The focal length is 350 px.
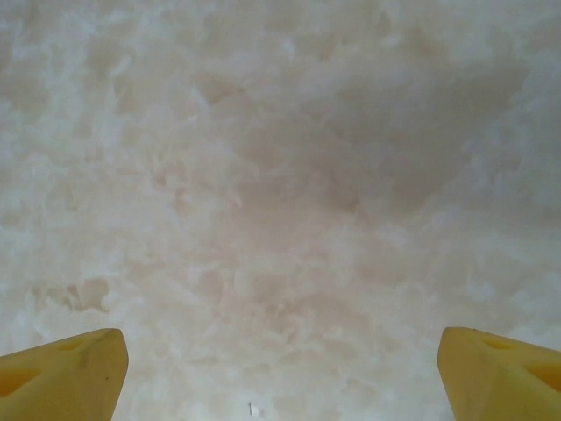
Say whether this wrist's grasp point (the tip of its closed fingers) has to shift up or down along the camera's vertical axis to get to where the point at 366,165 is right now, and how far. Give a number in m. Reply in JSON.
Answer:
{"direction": "up", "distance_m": 0.070}

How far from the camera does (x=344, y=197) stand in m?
0.245

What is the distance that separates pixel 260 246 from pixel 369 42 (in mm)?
176

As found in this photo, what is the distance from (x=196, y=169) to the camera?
0.276 m

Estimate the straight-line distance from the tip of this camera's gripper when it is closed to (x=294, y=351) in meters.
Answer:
0.150

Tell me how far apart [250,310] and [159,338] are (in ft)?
0.242

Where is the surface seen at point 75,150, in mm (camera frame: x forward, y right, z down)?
(309, -185, -58)

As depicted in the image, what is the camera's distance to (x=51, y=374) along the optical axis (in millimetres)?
66

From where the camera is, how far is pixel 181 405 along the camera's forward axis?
242 millimetres

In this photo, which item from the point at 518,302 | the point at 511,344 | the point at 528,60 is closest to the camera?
the point at 511,344

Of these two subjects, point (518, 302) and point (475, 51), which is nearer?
point (518, 302)

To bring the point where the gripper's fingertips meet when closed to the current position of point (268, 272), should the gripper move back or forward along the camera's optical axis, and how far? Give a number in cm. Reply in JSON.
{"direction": "forward", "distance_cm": 15.3}

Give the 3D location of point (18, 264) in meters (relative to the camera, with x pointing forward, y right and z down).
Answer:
(0.299, -0.230, 0.044)

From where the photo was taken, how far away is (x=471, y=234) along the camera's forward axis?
0.724 feet

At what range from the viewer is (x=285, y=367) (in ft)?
0.759

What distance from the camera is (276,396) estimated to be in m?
0.229

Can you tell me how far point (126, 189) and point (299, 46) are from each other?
184 millimetres

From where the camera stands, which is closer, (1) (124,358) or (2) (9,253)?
(1) (124,358)

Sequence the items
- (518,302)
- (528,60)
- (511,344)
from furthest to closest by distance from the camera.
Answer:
(528,60) > (518,302) > (511,344)

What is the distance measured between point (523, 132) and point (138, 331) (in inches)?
12.08

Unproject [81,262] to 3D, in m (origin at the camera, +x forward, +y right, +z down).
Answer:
(0.285, -0.166, 0.040)

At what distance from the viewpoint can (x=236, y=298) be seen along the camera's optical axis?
248 mm

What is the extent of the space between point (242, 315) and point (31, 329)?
186 millimetres

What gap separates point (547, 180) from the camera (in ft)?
0.710

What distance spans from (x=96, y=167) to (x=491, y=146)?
310 mm

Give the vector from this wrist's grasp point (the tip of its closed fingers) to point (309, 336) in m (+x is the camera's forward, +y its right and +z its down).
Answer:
(0.138, 0.019, 0.047)
